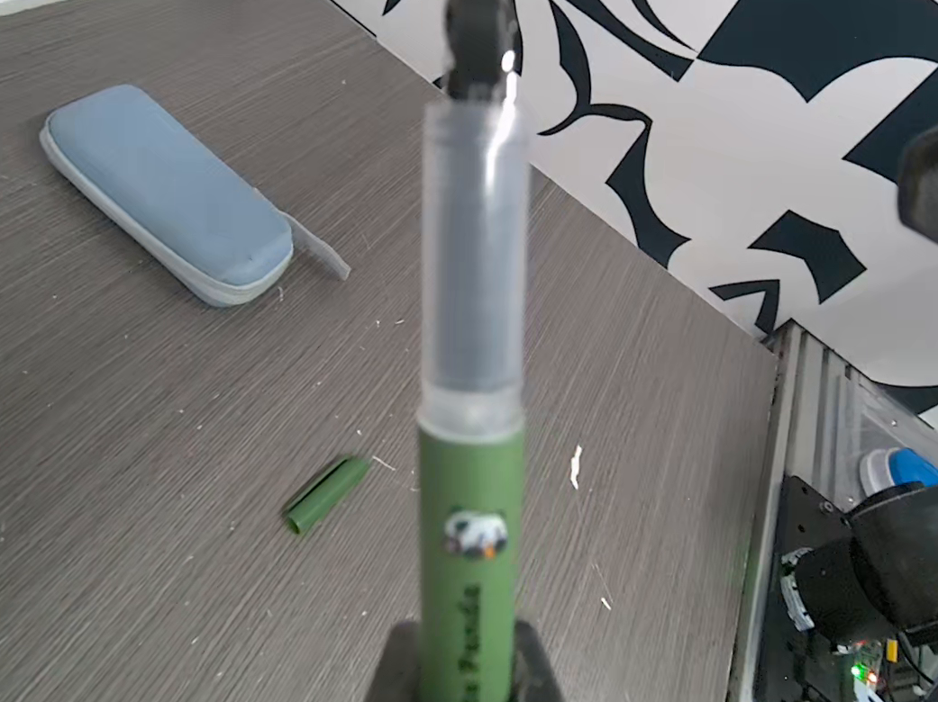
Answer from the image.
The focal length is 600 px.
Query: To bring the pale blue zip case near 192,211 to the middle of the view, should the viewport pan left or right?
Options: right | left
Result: left
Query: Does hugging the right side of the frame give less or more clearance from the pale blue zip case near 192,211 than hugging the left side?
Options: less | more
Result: more
